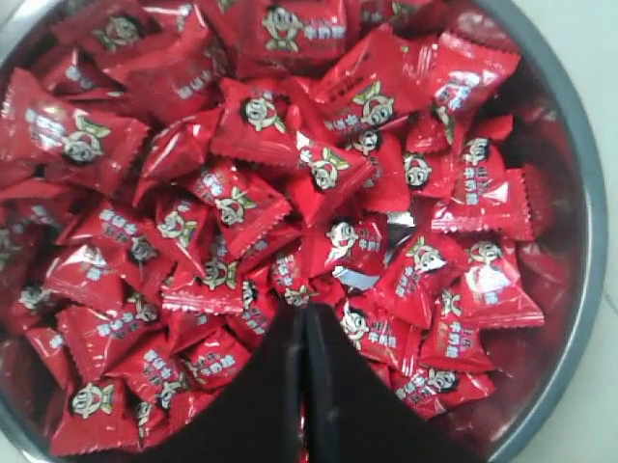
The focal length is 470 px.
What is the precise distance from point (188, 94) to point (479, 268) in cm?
12.7

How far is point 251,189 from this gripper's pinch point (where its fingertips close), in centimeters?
6.3

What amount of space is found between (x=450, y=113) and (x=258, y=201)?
2.88 inches

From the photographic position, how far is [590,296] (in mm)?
167

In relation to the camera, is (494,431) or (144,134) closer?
(144,134)

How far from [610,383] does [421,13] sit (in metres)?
0.177

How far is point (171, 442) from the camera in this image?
0.063 meters

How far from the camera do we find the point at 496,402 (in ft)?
0.605

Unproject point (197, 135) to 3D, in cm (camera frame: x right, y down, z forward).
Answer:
(-3.6, -2.5, 15.7)

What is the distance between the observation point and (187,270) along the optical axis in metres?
0.180

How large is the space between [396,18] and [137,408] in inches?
7.00

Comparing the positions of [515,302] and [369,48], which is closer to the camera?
[369,48]

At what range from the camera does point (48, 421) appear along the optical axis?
0.589 feet

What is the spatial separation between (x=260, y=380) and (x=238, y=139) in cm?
9.3

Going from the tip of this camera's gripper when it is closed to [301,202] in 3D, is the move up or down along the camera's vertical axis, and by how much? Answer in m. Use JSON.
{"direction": "up", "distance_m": 0.035}

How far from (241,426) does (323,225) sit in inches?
4.61

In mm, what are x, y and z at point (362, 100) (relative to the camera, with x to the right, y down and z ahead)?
(18, -37, 159)

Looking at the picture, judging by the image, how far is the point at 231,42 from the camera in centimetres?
16.8

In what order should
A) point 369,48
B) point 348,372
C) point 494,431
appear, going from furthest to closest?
point 494,431 → point 369,48 → point 348,372

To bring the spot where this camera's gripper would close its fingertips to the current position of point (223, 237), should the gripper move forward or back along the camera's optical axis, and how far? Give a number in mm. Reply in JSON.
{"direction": "forward", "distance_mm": 51}

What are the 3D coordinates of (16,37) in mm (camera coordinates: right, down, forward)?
(-96, -58, 159)

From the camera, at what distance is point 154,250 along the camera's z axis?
18.2 centimetres

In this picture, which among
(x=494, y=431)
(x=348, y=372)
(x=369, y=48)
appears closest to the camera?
(x=348, y=372)

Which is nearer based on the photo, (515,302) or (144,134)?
(144,134)

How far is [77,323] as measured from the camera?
180mm

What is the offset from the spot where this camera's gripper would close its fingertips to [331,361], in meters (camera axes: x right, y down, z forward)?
(0.005, -0.004, -0.033)

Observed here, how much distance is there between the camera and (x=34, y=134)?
6.01 inches
